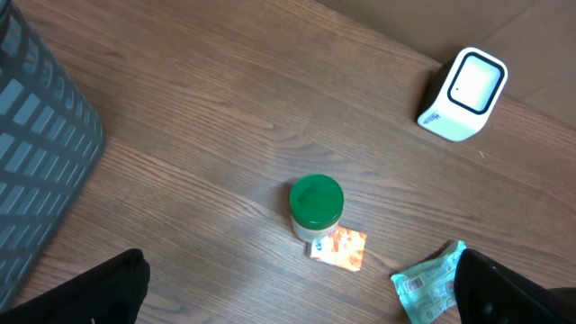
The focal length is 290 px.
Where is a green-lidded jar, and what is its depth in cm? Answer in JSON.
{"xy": [317, 194], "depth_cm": 35.5}
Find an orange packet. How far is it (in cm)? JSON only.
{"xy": [337, 248], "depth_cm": 40.5}
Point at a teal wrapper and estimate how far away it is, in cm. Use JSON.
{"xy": [425, 283], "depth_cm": 43.7}
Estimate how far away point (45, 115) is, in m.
0.25
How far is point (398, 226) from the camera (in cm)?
45.6
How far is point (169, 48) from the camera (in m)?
0.46
